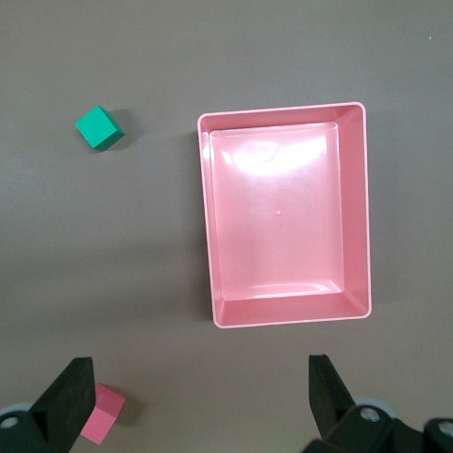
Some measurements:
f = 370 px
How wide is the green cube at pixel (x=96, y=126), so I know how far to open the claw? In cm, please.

5.5cm

